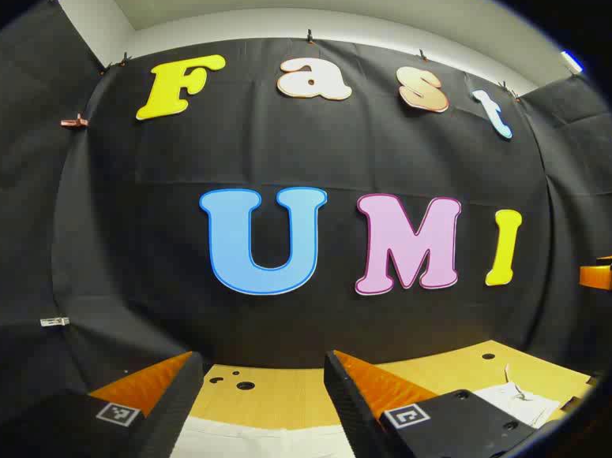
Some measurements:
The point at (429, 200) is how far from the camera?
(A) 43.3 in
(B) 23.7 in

B

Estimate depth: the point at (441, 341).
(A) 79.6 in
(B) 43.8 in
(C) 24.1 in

C

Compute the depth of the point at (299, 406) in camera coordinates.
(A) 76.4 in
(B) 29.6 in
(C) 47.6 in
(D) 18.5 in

D

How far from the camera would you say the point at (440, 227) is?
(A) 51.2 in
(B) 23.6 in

B

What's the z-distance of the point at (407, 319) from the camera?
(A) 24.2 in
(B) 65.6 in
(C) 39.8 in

A

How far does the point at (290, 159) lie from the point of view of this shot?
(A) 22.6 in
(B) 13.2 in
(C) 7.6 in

A

